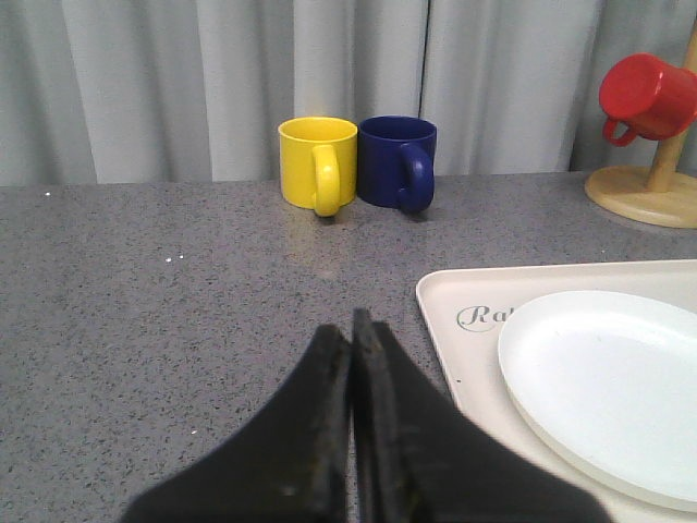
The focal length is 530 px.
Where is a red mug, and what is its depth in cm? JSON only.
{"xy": [647, 93], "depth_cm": 50.6}
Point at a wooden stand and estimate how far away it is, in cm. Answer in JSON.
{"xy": [657, 195], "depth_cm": 61.2}
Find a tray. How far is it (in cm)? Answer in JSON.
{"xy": [465, 304], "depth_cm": 44.3}
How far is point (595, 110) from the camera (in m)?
0.681
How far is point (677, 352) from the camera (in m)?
0.391
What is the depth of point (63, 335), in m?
0.407
